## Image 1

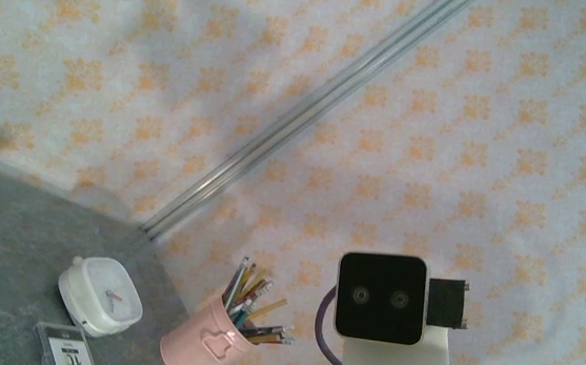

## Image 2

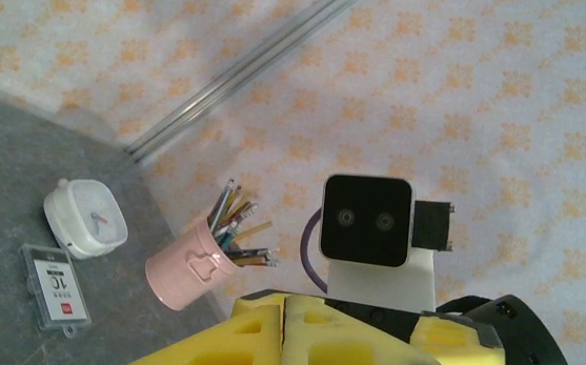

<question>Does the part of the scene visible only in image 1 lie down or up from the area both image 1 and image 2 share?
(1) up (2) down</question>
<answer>1</answer>
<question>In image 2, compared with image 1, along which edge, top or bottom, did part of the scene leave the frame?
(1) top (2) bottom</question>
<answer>1</answer>
